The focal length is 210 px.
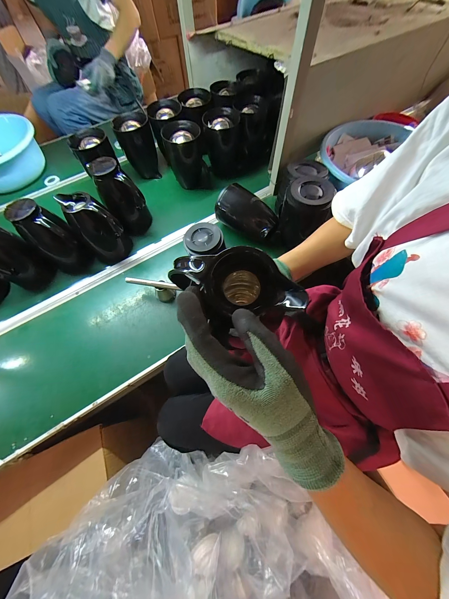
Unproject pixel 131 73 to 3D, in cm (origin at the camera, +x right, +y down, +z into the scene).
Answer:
(-50.0, -121.5, 112.6)

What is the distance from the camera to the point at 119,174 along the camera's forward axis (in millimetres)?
597

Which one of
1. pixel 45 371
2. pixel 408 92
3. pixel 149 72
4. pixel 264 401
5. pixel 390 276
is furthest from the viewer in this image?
pixel 149 72

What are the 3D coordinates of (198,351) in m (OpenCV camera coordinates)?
(-0.021, 0.043, 0.173)

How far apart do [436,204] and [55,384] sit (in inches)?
32.59

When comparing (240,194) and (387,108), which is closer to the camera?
(240,194)

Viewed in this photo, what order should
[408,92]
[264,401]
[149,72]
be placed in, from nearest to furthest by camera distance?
[264,401] < [408,92] < [149,72]

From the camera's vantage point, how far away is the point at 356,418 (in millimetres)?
378

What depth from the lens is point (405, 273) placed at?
21.2cm

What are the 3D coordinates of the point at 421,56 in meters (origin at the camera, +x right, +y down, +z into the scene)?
(0.701, -0.865, 0.745)

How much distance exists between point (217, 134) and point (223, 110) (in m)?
0.123

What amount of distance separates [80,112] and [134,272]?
0.956 metres

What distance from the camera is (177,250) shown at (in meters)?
0.734

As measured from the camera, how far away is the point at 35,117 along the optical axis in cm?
123.8

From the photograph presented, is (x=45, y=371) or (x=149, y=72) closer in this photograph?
(x=45, y=371)

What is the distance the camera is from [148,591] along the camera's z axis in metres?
0.384

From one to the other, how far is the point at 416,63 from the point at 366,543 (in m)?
1.347

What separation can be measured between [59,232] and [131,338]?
1.148ft

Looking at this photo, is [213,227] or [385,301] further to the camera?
[213,227]

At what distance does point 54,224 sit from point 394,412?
2.615 ft

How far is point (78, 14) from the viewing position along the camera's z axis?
0.881 m

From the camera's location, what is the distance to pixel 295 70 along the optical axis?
510 mm

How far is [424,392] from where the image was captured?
188 millimetres
